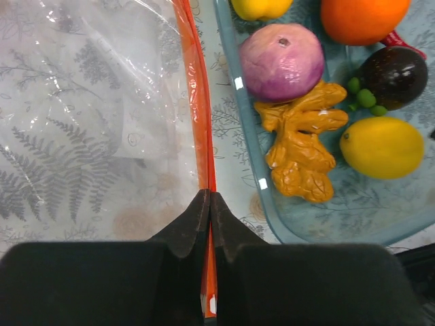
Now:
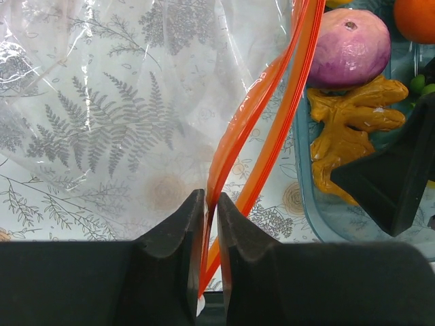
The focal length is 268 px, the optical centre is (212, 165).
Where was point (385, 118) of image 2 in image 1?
[330, 119]
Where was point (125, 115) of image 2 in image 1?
[77, 157]
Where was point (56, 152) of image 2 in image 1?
[9, 208]
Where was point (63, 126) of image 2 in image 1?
[12, 180]
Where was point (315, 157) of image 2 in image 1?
[273, 165]
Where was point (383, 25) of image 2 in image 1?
[313, 37]
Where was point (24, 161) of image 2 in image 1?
out of view
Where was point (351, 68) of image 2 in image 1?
[290, 83]
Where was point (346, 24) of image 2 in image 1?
[279, 41]
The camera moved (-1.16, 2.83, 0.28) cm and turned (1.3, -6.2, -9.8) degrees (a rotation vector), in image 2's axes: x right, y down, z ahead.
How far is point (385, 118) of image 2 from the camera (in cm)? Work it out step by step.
Same point in image 1: (330, 119)
Lens distortion: small
With the camera's turn undone = (330, 119) rotated by (-1.3, 6.2, 9.8) degrees = (372, 147)
Parallax in y = 147 - 118 = 29 px
Pixels from centre = 147 - 165 = -18 px
Depth = (focal length × move down - pixels from centre × move ahead) / parallax = (268 × 2.83 - (-18) × 0.28) / 29 = (758.44 - (-5.04)) / 29 = 763.48 / 29 = 26.3 cm
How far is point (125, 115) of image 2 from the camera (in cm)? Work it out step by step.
Same point in image 1: (77, 157)
Lens distortion: small
With the camera's turn undone = (77, 157) rotated by (-1.3, 6.2, 9.8) degrees = (114, 144)
Parallax in y = 144 - 115 = 29 px
Pixels from centre = 144 - 165 = -21 px
Depth = (focal length × move down - pixels from centre × move ahead) / parallax = (268 × 2.83 - (-21) × 0.28) / 29 = (758.44 - (-5.88)) / 29 = 764.32 / 29 = 26.4 cm
